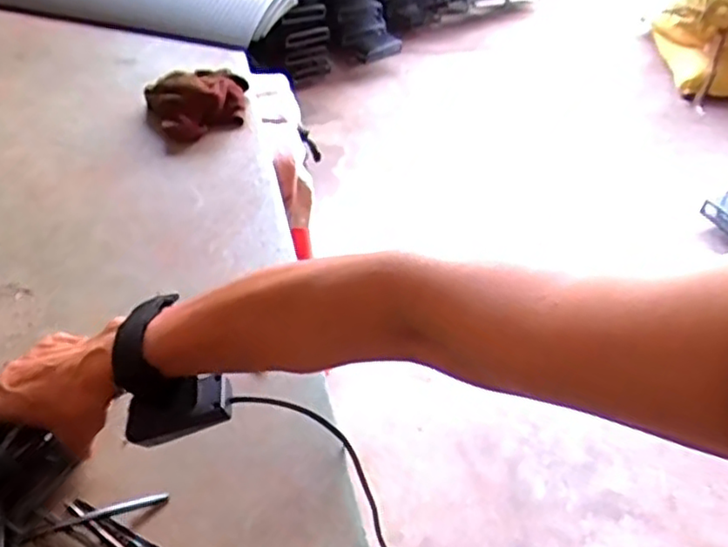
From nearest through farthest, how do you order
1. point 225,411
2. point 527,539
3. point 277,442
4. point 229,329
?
point 229,329 → point 225,411 → point 277,442 → point 527,539

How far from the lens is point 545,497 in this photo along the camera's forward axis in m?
1.121

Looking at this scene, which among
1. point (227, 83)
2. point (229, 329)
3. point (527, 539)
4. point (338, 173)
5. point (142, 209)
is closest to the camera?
point (229, 329)

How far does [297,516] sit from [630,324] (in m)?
0.299

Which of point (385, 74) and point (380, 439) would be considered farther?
point (385, 74)

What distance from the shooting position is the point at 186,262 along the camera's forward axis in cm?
66.0

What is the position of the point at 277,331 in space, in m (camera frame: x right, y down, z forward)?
(-0.048, 0.032, 0.382)

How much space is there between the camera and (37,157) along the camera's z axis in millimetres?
779

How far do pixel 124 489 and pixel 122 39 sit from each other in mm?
698

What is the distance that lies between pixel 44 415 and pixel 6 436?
0.054 metres

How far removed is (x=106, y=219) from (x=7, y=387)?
287mm

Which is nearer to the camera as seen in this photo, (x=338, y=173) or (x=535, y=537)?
(x=535, y=537)

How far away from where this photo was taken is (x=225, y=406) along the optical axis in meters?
0.452

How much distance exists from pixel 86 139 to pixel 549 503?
880 millimetres

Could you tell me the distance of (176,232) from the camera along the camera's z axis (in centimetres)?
69.0

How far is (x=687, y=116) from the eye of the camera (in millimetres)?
1939

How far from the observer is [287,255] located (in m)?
0.684

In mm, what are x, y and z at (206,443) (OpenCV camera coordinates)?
(-119, 129, 521)

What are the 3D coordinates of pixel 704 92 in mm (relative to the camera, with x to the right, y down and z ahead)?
(988, -524, 1985)

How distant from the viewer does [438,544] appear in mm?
1036

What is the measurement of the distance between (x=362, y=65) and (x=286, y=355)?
1.596m

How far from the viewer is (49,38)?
0.969 metres

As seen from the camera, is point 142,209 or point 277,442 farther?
point 142,209
